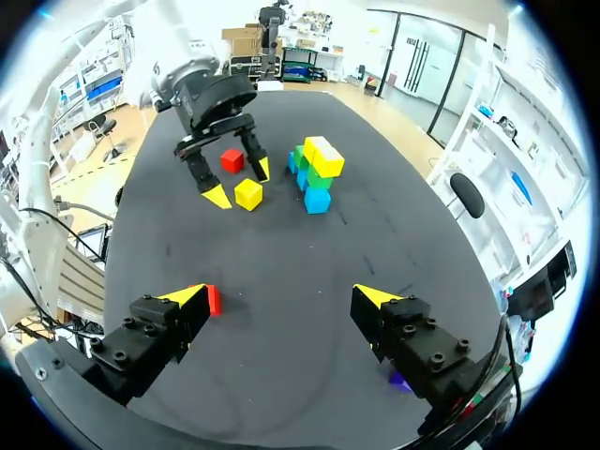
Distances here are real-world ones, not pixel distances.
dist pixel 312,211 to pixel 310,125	307 mm
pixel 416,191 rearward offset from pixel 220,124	140 mm
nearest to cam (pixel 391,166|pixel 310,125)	Pixel 391,166
